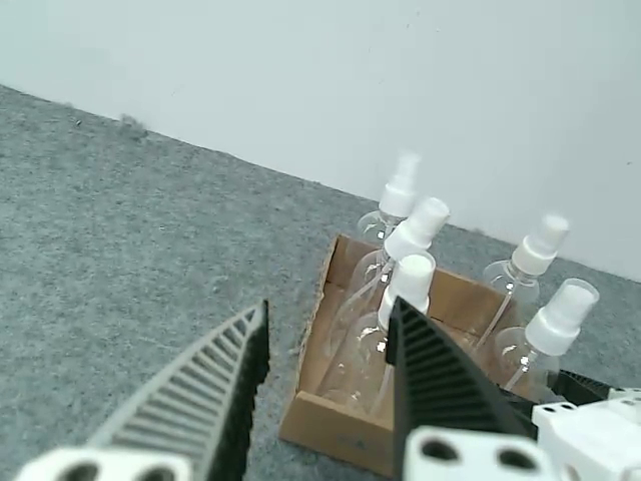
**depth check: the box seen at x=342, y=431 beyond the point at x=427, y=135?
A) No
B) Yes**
A

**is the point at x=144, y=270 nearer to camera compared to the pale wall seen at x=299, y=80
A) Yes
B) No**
A

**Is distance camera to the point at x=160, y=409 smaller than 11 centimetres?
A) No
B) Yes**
B

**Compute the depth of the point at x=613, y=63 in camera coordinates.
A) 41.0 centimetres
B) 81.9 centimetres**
A

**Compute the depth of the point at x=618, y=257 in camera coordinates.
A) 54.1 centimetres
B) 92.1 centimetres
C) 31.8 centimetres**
A

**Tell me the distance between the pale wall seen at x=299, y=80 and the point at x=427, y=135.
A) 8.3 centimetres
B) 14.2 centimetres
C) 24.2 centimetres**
B

